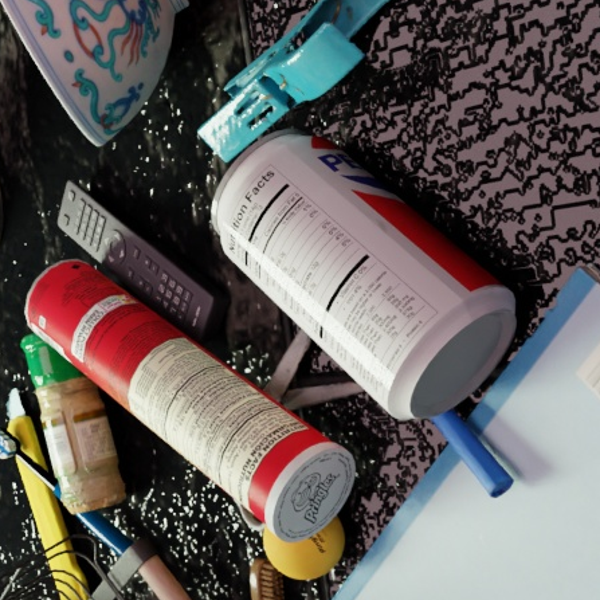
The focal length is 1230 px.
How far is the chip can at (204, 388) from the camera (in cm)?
63.6
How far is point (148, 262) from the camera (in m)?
0.682
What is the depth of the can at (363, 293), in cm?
53.6
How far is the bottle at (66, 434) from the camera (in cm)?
73.9
